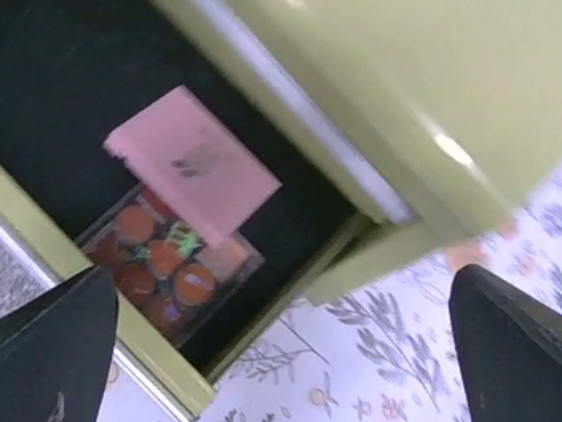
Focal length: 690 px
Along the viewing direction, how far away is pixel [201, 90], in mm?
Somewhere near 368 millimetres.
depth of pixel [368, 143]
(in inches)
Pixel [368, 143] sits about 9.1 inches away.
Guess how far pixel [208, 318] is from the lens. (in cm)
Estimated at 33.3 centimetres.
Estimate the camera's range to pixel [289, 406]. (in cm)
Close to 35.7 centimetres.
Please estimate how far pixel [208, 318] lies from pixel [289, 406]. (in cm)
Somewhere around 6.7 centimetres.
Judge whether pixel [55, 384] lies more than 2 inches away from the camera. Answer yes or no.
Yes.
